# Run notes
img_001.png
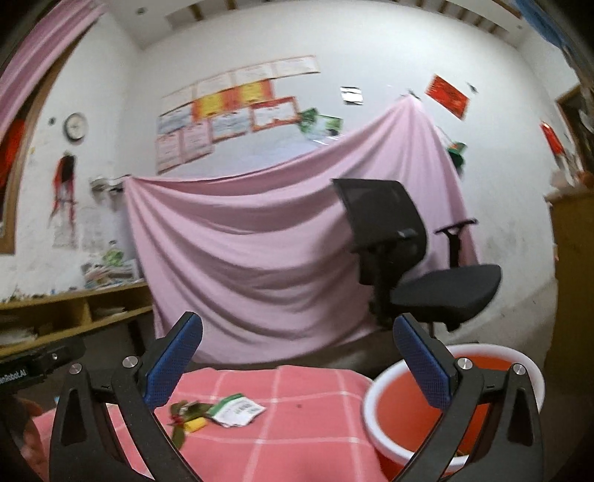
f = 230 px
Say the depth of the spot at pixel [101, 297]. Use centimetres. 78.0
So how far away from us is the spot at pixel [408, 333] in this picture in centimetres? 8.8
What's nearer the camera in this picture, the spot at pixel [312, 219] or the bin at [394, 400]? bin at [394, 400]
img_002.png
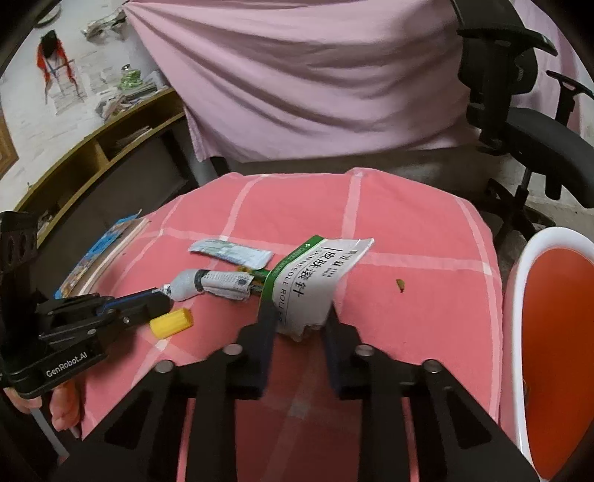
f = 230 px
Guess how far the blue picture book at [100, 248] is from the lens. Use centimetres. 24.5
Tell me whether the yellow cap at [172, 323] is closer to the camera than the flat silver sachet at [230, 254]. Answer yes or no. yes
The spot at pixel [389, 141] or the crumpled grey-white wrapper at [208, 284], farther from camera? spot at pixel [389, 141]
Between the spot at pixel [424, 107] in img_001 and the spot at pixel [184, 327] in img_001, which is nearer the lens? spot at pixel [184, 327] in img_001
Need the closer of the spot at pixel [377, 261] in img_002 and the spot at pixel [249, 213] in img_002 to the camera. spot at pixel [377, 261] in img_002
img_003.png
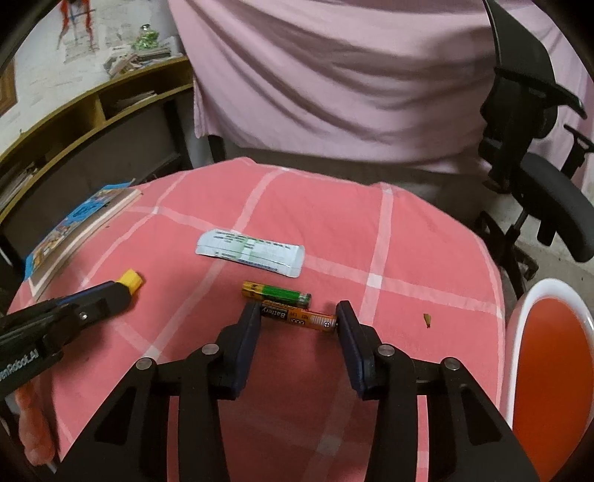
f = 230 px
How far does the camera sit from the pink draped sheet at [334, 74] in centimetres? 60.7
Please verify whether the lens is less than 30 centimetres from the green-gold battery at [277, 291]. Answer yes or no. yes
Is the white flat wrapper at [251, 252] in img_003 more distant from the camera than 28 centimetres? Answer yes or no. no
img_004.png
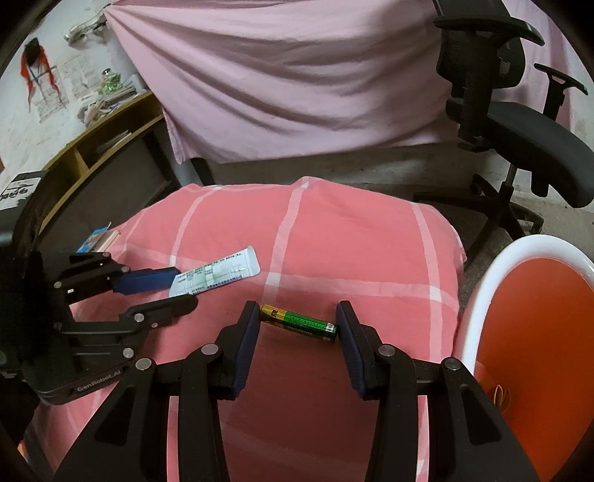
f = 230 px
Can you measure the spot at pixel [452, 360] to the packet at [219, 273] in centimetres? 15.2
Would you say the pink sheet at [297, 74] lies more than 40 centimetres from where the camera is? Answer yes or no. yes
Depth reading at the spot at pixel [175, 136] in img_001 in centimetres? 119.4
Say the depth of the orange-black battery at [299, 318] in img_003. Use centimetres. 11.4
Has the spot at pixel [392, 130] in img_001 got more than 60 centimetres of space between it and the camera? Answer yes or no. yes
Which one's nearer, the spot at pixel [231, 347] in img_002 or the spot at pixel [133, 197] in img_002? spot at pixel [231, 347] in img_002
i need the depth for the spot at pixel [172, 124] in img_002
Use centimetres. 78.2
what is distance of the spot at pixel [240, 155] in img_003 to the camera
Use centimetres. 106.7
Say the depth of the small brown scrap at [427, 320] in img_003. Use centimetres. 11.5
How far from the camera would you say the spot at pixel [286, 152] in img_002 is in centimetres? 87.9
